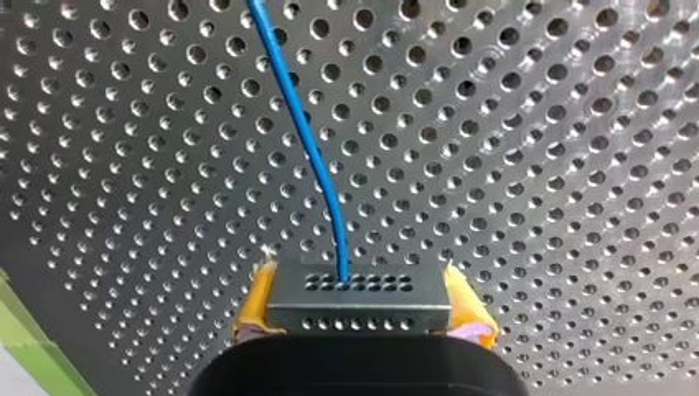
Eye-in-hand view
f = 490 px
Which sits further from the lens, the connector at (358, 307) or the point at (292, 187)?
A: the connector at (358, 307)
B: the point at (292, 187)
B
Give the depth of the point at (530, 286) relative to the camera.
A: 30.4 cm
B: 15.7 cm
A
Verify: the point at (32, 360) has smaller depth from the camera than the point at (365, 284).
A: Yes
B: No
B
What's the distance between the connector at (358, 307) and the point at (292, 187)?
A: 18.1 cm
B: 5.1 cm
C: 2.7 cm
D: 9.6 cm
A
